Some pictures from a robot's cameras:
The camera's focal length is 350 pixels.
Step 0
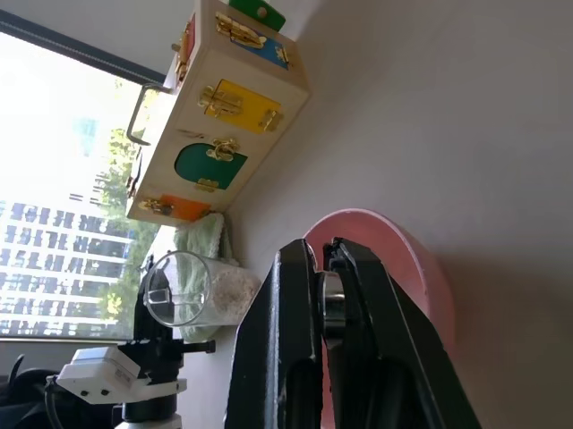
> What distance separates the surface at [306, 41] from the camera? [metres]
Around 0.419m.
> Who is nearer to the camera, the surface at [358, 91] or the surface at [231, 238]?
The surface at [358, 91].
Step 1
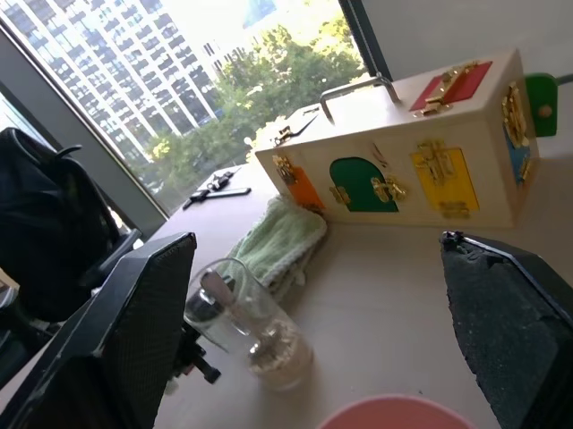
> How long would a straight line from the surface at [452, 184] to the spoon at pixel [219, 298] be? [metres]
Around 0.220m.
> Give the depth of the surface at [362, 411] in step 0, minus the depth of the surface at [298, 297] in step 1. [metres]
-0.340m.
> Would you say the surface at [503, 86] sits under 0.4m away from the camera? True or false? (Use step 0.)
True.
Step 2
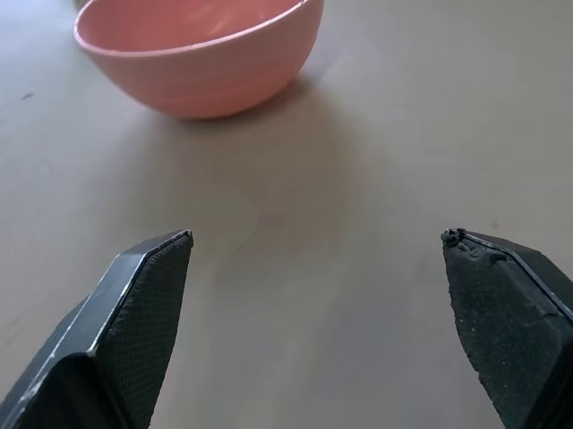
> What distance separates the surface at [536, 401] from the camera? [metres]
Around 0.062m.
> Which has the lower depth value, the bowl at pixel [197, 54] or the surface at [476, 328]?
The surface at [476, 328].
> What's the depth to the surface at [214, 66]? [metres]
Around 0.147m.
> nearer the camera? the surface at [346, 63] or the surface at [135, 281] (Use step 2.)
The surface at [135, 281].
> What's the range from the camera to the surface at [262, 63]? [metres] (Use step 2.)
Around 0.157m.
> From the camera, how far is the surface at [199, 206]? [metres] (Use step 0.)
Around 0.486m.
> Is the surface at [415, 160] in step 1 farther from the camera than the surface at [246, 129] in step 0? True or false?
False.
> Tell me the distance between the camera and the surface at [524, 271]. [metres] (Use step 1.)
Around 0.068m.
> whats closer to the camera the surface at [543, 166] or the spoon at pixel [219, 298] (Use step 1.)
The spoon at pixel [219, 298].
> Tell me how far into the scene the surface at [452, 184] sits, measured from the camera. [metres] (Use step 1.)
Around 0.306m.
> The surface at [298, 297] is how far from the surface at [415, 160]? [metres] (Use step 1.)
Around 0.196m.
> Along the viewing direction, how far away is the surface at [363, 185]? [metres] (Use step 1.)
Around 0.375m.
